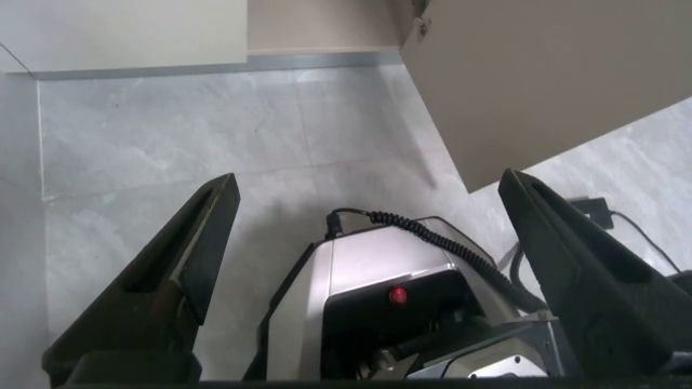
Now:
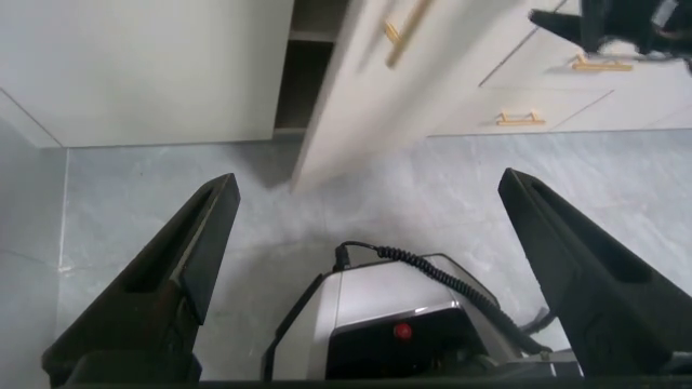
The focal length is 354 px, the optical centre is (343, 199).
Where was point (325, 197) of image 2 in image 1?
[307, 124]
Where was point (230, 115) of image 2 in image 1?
[199, 29]
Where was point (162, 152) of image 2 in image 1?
[137, 83]
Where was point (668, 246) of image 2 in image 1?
[652, 167]
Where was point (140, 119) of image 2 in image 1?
[105, 34]
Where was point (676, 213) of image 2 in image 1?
[661, 135]
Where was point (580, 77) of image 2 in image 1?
out of view
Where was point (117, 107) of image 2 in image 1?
[78, 18]
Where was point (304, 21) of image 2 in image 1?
out of view
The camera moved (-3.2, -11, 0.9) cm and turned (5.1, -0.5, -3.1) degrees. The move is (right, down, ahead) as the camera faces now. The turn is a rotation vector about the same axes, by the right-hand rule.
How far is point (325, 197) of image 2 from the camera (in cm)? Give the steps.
Same point in image 1: (307, 124)
Lens distortion: small
Corrected for the turn = (307, 124) rotated by (-5.1, 0.5, 3.1) degrees = (314, 155)
Disparity in y = 155 − 197 = -42 px
Pixels from centre = 155 − 199 = -44 px
Depth = (focal length × move down − pixels from centre × move ahead) / disparity = (354 × (-11) − (-44) × 0.9) / (-42) = (-3894 − (-39.6)) / (-42) = -3854.4 / (-42) = 91.8 cm
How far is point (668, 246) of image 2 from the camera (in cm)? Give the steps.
Same point in image 1: (652, 167)
Lens distortion: too large to triangulate
Estimated depth ≈ 119.8 cm
